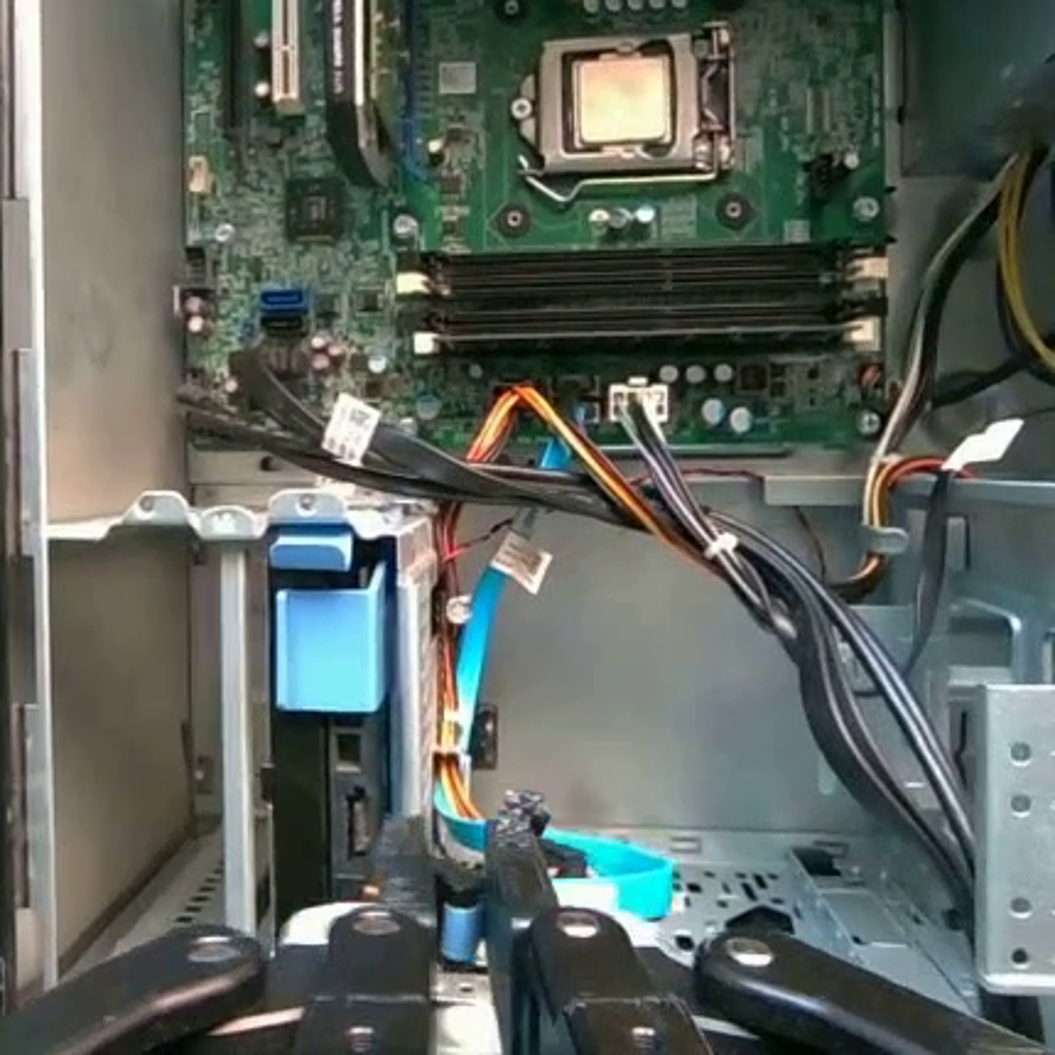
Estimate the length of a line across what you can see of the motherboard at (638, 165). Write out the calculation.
Physical size ≈ 24.2 cm
Opposite edges: (187, 165), (884, 165)
Apparent size = 884 − 187 = 697 px
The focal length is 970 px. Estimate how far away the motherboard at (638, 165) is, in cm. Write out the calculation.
Distance = focal length × physical size / apparent size = 970 × 24.2 / 697 = 33.7 cm
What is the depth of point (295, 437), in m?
0.293
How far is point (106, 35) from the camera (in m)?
0.294
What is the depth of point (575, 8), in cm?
33.6
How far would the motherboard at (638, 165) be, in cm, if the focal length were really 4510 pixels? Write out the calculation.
Distance = focal length × physical size / apparent size = 4510 × 24.2 / 697 = 156.6 cm
